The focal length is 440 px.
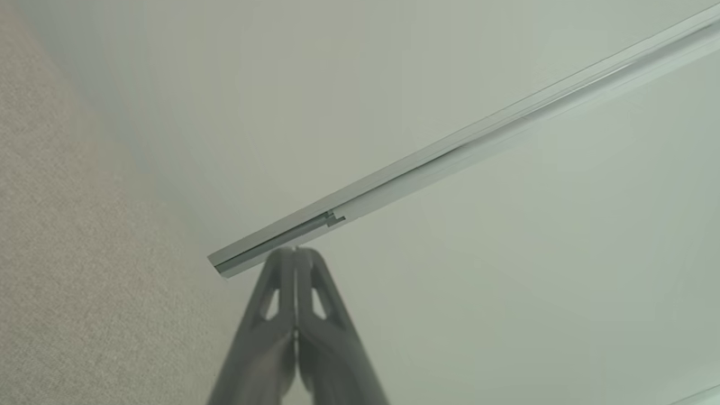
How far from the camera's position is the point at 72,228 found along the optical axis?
0.851 ft

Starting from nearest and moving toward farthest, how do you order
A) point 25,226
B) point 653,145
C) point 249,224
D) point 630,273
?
point 25,226 < point 249,224 < point 653,145 < point 630,273

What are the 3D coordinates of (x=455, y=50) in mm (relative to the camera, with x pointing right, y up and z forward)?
(149, 241, 731)

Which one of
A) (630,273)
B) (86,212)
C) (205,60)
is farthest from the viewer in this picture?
(630,273)

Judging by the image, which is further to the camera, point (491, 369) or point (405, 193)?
point (491, 369)

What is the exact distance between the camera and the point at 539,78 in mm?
789

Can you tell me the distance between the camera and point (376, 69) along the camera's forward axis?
28.04 inches

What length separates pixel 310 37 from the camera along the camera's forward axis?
2.179ft

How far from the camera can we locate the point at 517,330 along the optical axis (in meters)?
1.047

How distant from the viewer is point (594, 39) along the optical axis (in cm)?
77.8

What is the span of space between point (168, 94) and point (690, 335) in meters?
1.343

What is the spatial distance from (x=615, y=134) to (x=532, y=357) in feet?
1.800

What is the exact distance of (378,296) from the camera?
3.043ft

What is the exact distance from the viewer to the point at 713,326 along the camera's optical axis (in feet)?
3.862

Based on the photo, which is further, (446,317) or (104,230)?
(446,317)

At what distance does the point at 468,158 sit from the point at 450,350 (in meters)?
0.468

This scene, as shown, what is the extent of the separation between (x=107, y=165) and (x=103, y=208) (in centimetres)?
5.8

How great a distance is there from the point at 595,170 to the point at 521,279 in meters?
0.261

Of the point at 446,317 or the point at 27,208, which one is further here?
the point at 446,317

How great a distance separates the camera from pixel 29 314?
7.80 inches

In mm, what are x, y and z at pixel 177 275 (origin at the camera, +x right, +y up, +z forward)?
(-160, -63, 369)

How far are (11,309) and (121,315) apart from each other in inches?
3.21

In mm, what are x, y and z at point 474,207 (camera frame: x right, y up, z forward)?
(217, -7, 878)
